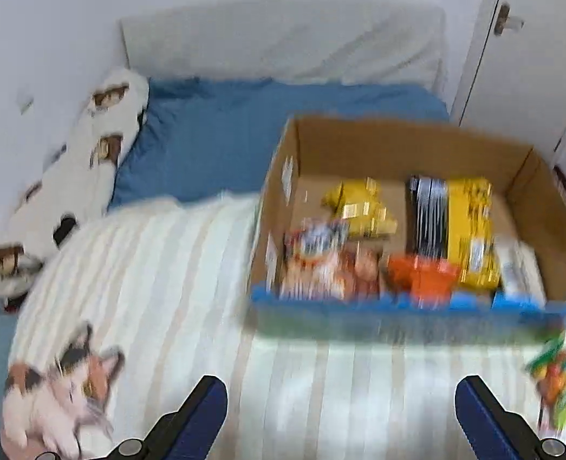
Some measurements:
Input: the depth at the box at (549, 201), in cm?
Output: I'd say 31.4 centimeters.
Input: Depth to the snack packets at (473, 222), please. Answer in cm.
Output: About 35.1 centimeters from the camera.
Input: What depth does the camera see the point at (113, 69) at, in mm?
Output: It's roughly 1335 millimeters from the lens.
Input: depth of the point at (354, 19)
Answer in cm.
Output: Its depth is about 127.8 centimeters.
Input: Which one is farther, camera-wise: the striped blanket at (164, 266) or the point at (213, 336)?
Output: The more distant is the striped blanket at (164, 266).
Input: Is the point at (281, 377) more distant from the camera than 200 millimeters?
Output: yes
